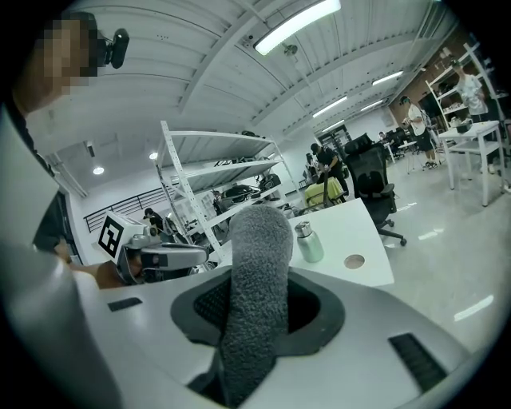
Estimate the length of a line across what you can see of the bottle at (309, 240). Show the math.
Actual size: about 7.0 cm
Endpoints: (298, 246), (318, 237)
Size in pixels = sqrt((318 - 298)^2 + (246 - 237)^2) = 22 px
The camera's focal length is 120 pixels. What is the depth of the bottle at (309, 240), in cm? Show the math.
Depth = focal length * actual size / size in pixels = 120 * 7.0 / 22 = 38.2 cm
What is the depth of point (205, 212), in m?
6.408
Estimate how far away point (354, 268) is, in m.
0.250
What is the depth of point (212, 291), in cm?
6.1
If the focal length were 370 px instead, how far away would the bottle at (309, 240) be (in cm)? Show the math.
Depth = focal length * actual size / size in pixels = 370 * 7.0 / 22 = 117.7 cm
